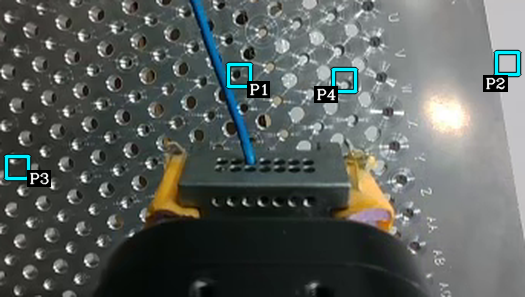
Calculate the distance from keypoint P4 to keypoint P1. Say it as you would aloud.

six centimetres

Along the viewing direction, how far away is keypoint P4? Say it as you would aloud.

twenty-seven centimetres

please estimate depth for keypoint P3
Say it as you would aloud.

twenty-eight centimetres

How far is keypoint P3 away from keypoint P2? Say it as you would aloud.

thirty centimetres

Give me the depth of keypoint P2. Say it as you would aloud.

twenty-eight centimetres

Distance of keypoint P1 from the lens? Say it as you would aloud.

twenty-eight centimetres

